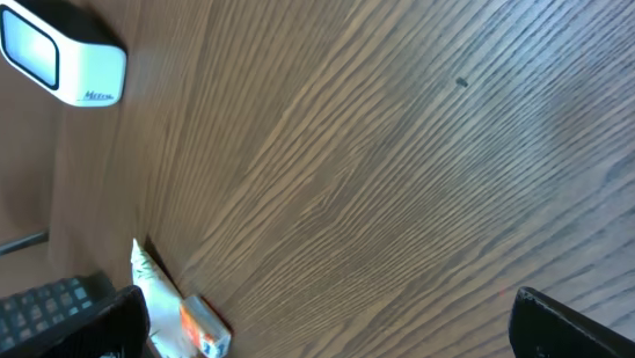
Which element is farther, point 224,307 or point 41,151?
point 41,151

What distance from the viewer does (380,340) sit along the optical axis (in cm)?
30.8

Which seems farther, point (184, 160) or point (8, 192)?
point (8, 192)

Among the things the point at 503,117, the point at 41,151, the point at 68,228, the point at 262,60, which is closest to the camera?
the point at 503,117

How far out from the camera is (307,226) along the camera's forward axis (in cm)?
32.6

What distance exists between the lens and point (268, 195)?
0.35m

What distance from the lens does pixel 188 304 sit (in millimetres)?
487

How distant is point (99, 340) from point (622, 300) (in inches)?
9.06

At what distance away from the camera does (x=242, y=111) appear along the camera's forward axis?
0.34 metres

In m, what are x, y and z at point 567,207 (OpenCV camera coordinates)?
(0.130, 0.015, 0.191)

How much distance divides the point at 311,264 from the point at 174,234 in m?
0.24

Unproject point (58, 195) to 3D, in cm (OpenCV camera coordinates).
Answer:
(-54.9, 3.4, 80.6)

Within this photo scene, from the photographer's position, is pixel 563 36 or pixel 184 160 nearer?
pixel 563 36

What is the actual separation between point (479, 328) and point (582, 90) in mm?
159

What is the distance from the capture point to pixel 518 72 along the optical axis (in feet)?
0.62

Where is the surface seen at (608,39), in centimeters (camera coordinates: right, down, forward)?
(13.0, -6.2, 16.1)

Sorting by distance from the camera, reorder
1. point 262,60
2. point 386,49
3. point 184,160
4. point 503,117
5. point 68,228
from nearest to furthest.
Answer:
1. point 503,117
2. point 386,49
3. point 262,60
4. point 184,160
5. point 68,228

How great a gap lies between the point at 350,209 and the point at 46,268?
109.8 cm

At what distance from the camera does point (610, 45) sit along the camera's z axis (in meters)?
0.16

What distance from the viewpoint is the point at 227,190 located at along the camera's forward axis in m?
0.39

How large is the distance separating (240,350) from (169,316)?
115mm

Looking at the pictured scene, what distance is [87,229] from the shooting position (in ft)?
2.44

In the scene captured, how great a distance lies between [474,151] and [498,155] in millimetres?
14
